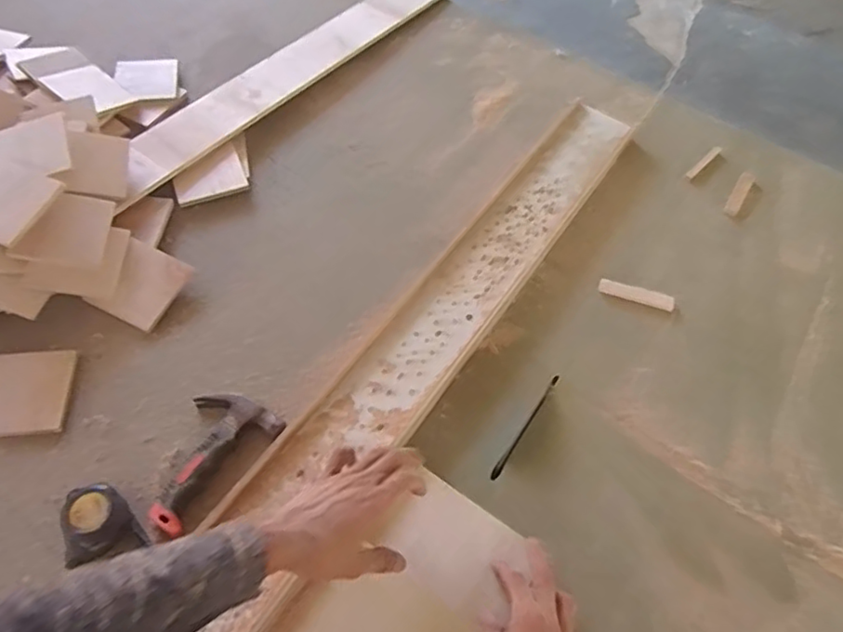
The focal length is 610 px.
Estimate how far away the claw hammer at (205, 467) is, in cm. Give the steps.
Edges: (273, 412), (148, 540)
Real span across the view ≈ 19.8 cm
Apparent span = sqrt((273 - 148)^2 + (540 - 412)^2) = 179 px
Depth = focal length * real span / apparent span = 610 * 19.8 / 179 = 67.5 cm
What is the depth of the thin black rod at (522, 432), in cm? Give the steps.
Edges: (557, 374), (491, 480)
Real span across the view ≈ 14.8 cm
Apparent span = sqrt((557 - 491)^2 + (480 - 374)^2) = 125 px
Depth = focal length * real span / apparent span = 610 * 14.8 / 125 = 72.2 cm
